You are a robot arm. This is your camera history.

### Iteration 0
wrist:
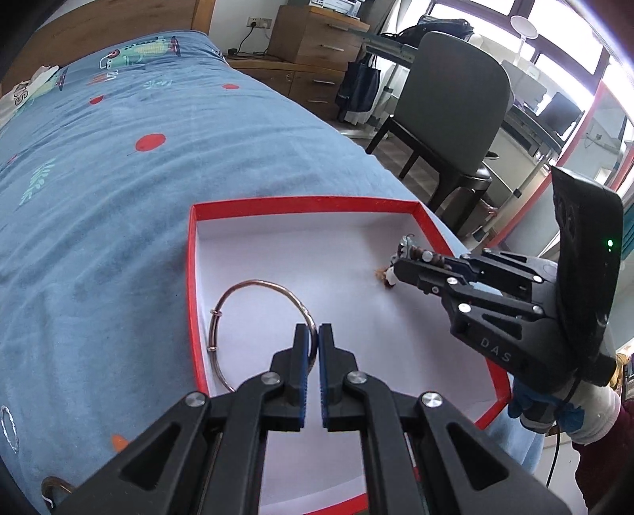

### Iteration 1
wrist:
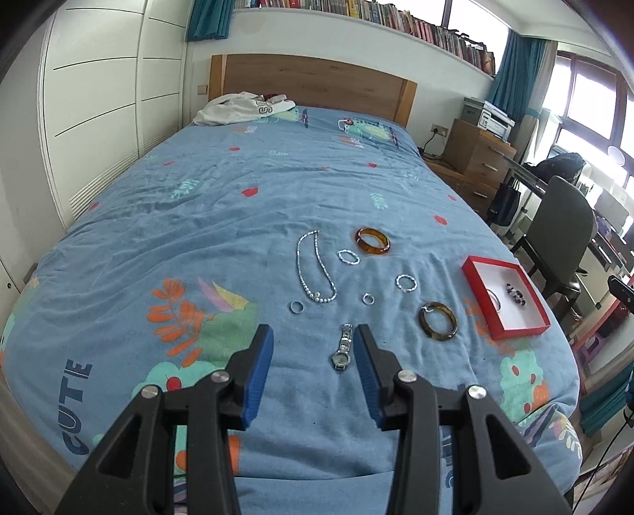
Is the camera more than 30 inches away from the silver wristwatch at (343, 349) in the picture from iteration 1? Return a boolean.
false

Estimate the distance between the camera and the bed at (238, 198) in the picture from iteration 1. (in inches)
Somewhere near 21.1 inches.

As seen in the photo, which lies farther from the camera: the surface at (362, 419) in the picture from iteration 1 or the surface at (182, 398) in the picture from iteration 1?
The surface at (362, 419) in the picture from iteration 1.

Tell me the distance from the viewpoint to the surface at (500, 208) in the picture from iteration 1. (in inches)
It's 57.2 inches away.

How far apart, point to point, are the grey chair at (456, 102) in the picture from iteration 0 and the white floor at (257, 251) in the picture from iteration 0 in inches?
The distance is about 32.2 inches.

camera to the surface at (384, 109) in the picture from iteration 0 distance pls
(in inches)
I'd say 55.4 inches.

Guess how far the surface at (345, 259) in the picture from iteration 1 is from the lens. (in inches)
Looks like 17.5 inches.

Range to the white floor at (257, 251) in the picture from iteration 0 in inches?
7.3 inches, roughly.

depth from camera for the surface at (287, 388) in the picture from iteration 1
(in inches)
Depth: 10.7 inches.

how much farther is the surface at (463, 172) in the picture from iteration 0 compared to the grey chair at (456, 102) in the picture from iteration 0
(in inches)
Approximately 5.4 inches.

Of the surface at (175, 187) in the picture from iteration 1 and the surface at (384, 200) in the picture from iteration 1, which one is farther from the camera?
The surface at (384, 200) in the picture from iteration 1, by depth.

